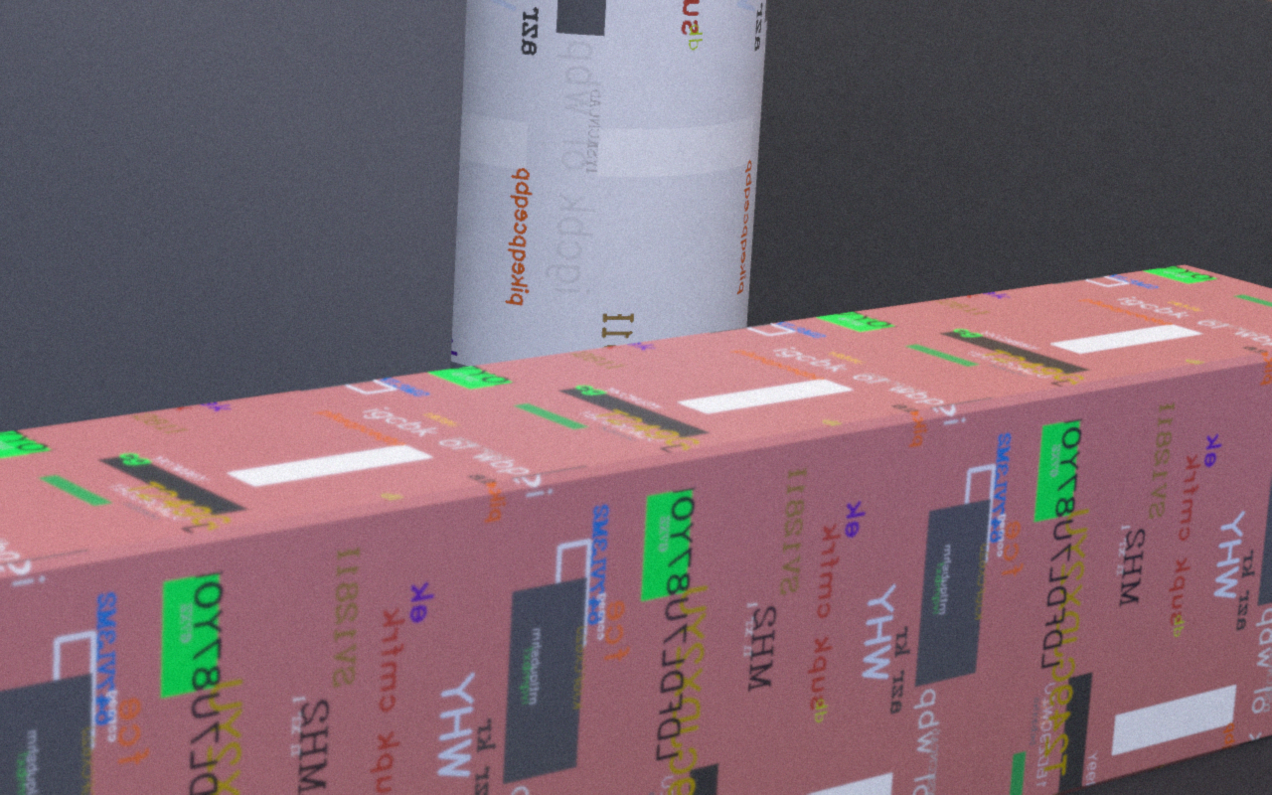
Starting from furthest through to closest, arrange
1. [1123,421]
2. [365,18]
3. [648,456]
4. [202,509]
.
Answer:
[365,18] > [1123,421] > [648,456] > [202,509]

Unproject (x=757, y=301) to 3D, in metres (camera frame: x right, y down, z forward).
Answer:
(0.021, -0.016, 0.597)

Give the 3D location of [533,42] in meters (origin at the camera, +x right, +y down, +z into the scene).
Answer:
(-0.015, -0.052, 0.506)

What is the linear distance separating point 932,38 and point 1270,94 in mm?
97

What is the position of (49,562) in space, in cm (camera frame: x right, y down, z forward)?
(-4.8, 1.4, 28.8)

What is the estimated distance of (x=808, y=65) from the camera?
2.763 ft

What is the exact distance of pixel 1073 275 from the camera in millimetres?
631

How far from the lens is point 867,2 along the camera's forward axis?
0.950m

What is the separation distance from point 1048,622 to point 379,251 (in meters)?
0.140

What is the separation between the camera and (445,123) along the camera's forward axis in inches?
18.62

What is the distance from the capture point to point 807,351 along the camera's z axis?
1.217 ft

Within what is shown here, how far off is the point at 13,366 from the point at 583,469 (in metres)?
0.165

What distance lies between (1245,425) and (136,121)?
0.161m

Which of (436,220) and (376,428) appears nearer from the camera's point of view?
(376,428)

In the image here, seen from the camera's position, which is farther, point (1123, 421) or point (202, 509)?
point (1123, 421)

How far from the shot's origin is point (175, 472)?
0.314m

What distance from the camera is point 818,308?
594 millimetres

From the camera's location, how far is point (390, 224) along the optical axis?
0.475 metres

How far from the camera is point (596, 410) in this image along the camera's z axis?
343 millimetres

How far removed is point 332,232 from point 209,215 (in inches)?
0.67

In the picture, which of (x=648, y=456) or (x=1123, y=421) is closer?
(x=648, y=456)

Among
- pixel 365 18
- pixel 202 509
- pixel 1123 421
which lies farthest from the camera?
pixel 365 18

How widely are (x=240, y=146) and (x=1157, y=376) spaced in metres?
0.148
